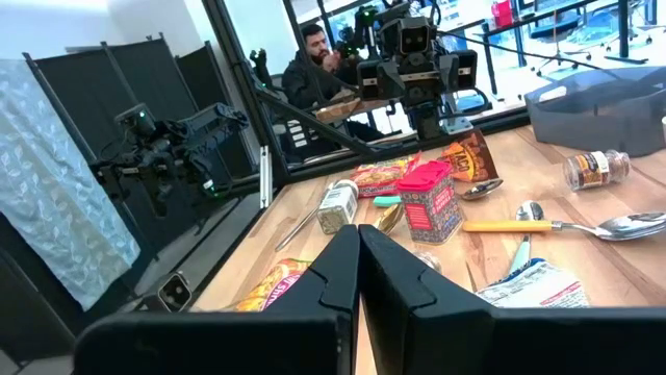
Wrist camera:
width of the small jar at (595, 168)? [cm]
3.9
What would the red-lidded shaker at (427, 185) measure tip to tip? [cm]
9.5
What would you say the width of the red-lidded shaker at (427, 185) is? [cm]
6.4
